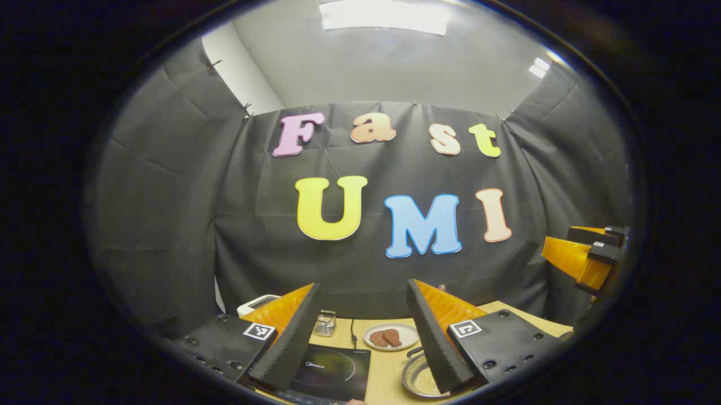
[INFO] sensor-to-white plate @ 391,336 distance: 50 cm
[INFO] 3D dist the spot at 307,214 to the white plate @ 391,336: 71 cm
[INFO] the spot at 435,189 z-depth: 83 cm
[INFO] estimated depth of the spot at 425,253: 76 cm
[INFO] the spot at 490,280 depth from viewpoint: 66 cm
